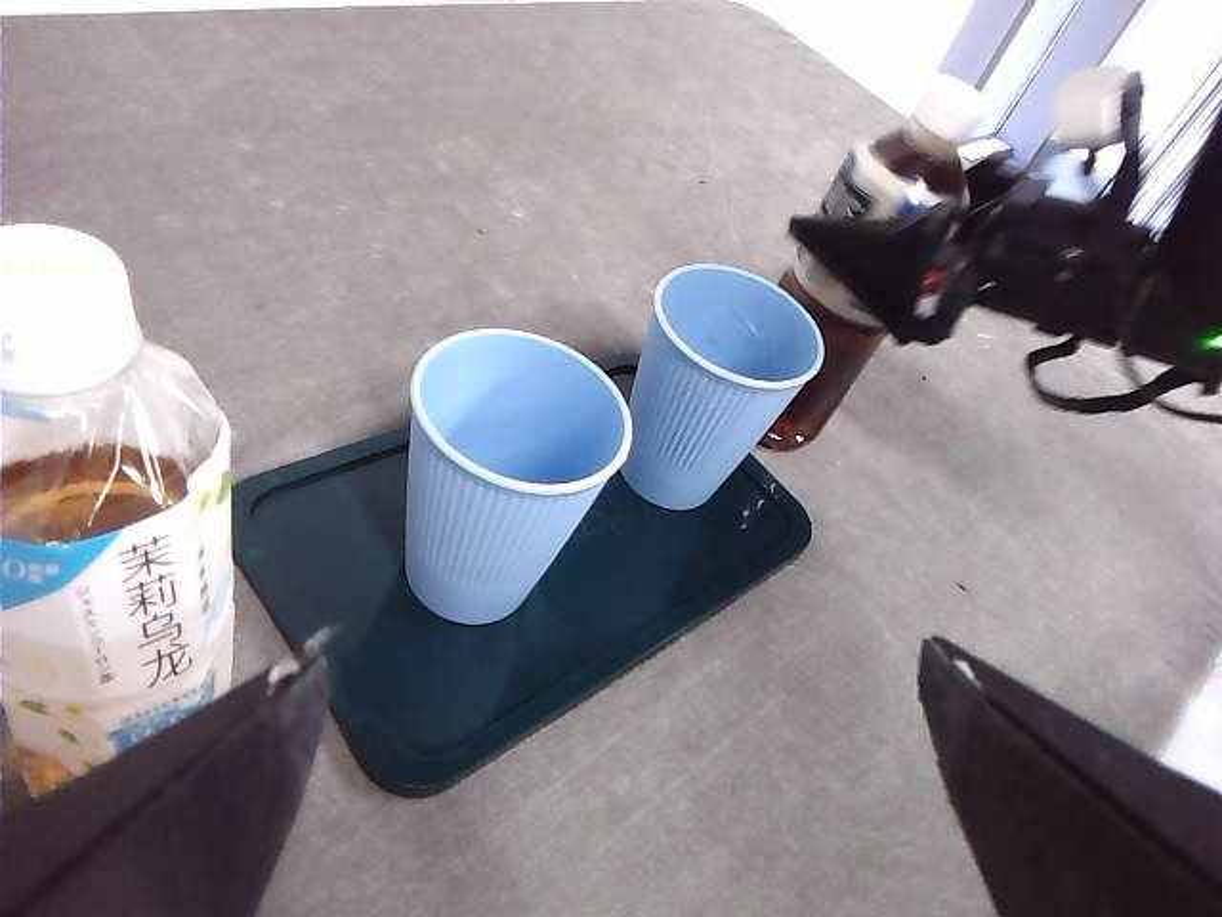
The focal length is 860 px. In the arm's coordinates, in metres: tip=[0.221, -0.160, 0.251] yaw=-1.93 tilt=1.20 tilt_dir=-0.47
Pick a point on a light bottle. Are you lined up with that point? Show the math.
Light bottle: pixel (94, 516)
Where the gripper would land if it went straight down: below the image
Gap right in the image ~ -0.100 m
Gap up in the image ~ 0.053 m
Image right, in the arm's axes = (cos(yaw), sin(yaw)) = (cos(-1.93), sin(-1.93)) = (-0.352, -0.936)
Image up, in the arm's axes = (-sin(yaw), cos(yaw)) = (0.936, -0.352)
Move = gap right * image right + gap up * image up = -0.100 * (-0.352, -0.936) + 0.053 * (0.936, -0.352) = (0.085, 0.075) m
Target = tip + move = (0.221, -0.160) + (0.085, 0.075) = (0.306, -0.085) m
Distance to move = sqrt(0.085**2 + 0.075**2) = 0.113 m
Lined up (within 0.02 m)? 0.113 >= 0.02, so no
